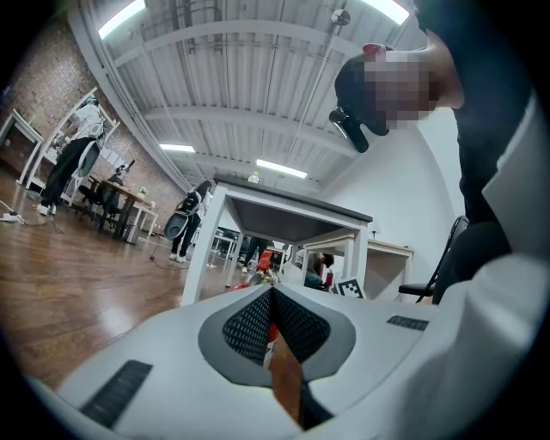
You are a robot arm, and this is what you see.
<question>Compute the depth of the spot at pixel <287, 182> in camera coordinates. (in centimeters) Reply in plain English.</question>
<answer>In this image, the depth of the spot at pixel <287, 182> is roughly 433cm.</answer>
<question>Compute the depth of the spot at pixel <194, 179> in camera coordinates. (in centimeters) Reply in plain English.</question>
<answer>In this image, the depth of the spot at pixel <194, 179> is roughly 518cm.</answer>
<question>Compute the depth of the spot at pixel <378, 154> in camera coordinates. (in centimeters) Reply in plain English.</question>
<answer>In this image, the depth of the spot at pixel <378, 154> is roughly 183cm.</answer>
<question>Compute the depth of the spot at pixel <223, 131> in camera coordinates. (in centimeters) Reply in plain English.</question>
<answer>In this image, the depth of the spot at pixel <223, 131> is roughly 286cm.</answer>
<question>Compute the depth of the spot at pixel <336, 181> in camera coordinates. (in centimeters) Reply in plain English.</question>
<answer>In this image, the depth of the spot at pixel <336, 181> is roughly 323cm.</answer>
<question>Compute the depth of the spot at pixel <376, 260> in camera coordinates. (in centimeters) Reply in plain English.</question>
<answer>In this image, the depth of the spot at pixel <376, 260> is roughly 145cm.</answer>
